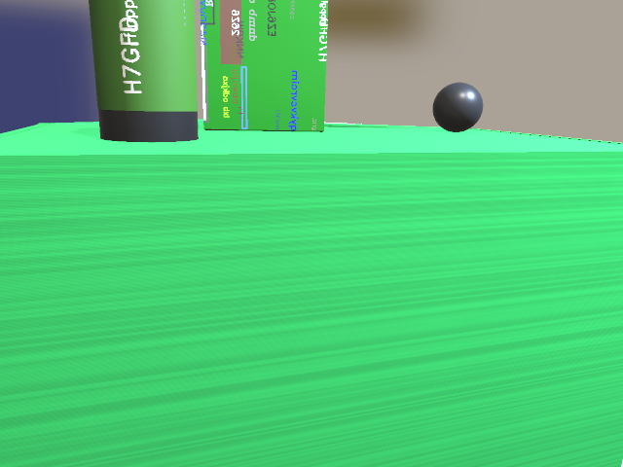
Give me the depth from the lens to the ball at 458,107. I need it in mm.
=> 382
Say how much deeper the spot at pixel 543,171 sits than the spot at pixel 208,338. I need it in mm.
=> 34
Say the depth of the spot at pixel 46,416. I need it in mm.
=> 205
